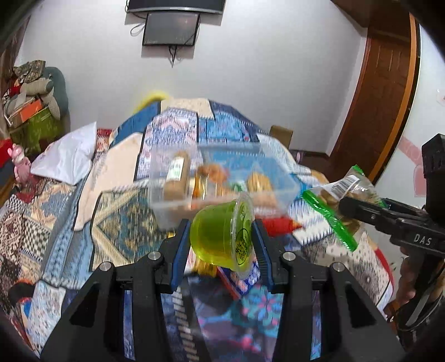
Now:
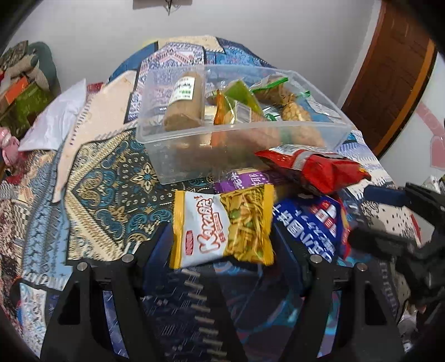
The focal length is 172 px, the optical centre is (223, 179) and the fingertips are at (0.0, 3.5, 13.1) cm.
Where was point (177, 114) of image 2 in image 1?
[170, 190]
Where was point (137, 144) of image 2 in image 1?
[144, 200]
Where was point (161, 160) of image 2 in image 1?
[160, 215]
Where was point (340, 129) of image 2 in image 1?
[289, 193]
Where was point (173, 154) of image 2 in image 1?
[167, 213]
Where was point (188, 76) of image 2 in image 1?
[179, 156]
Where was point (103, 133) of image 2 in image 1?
[118, 186]
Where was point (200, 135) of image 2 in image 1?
[184, 205]
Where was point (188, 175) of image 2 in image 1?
[177, 224]
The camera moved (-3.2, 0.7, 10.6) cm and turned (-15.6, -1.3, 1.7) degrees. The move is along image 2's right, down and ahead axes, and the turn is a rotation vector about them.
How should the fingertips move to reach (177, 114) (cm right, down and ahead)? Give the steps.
Same point in image 1: (170, 190)
Lens distortion: too large to triangulate
Depth by eye ≈ 13.5 cm
Right of the camera ≈ -3.9 cm
Down from the camera ≈ -5.5 cm
From the fingertips = (right, down, depth) - fingertips = (-3.9, -5.5, 13.5) - (0.0, 3.5, 13.1) = (-3.9, -9.0, 0.4) cm
Between the fingers? no
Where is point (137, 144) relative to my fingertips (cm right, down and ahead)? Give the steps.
Same point in image 1: (144, 200)
Lens distortion: too large to triangulate
Depth by eye ≈ 20.1 cm
Right of the camera ≈ -11.2 cm
Down from the camera ≈ -4.6 cm
From the fingertips = (right, down, depth) - fingertips = (-11.2, -4.6, 20.1) - (0.0, 3.5, 13.1) = (-11.2, -8.1, 7.0) cm
Between the fingers? no
